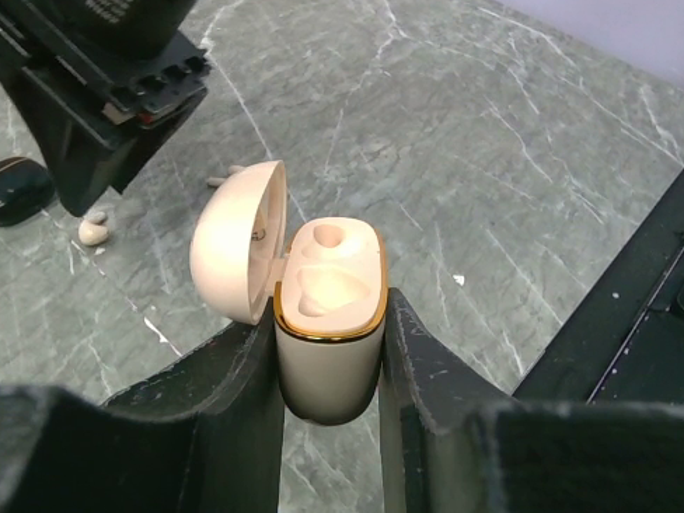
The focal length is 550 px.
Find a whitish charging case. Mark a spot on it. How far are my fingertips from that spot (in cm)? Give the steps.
Where the fingertips would meet: at (339, 297), depth ≈ 14.9 cm
Whitish charging case: at (327, 288), depth ≈ 11.9 cm
Forward = object depth - fingertip depth = 11.9 - 14.9 = -3.0 cm
Right of the fingertips ≈ -0.1 cm
Down from the fingertips ≈ -0.6 cm
Total distance = √(forward² + right² + down²) = √((-3.0)² + (-0.1)² + (-0.6)²) = 3.1 cm
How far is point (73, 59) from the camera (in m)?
0.237
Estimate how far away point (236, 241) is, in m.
0.102
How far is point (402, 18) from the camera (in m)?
0.647
